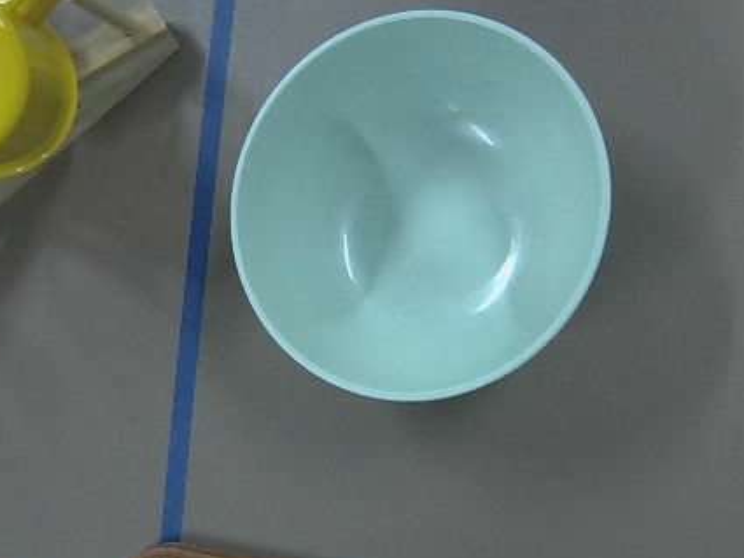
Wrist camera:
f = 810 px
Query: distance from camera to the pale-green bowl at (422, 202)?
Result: ~33.1 centimeters
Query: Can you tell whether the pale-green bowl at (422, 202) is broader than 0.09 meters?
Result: Yes
